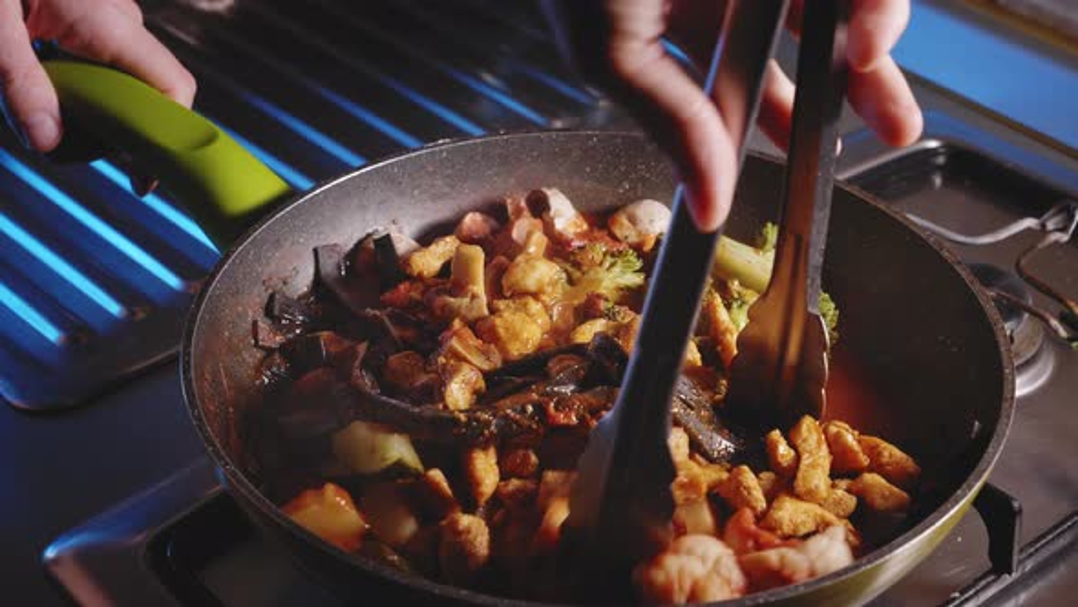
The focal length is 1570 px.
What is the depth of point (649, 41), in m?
0.367
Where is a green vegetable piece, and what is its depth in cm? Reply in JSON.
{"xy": [375, 448], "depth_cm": 48.6}
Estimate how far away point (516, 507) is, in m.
0.477
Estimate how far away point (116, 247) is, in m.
0.635
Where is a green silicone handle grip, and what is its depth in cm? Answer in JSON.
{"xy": [169, 145], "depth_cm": 53.5}
